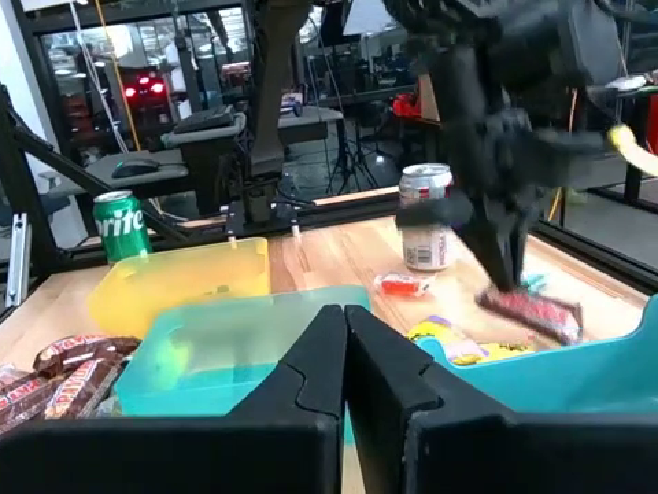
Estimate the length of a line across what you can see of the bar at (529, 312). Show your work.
Physical size: about 3.0 cm
Endpoints: (526, 326), (535, 293)
Size in pixels = sqrt((535 - 526)^2 + (326 - 293)^2) = 34 px
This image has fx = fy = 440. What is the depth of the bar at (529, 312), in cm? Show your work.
Depth = focal length * physical size / size in pixels = 440 * 3.0 / 34 = 38.8 cm
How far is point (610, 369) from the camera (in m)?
0.30
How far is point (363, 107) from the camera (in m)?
3.54
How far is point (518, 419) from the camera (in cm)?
3.6
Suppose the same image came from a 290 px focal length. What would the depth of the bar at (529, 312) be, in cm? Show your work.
Depth = focal length * physical size / size in pixels = 290 * 3.0 / 34 = 25.6 cm
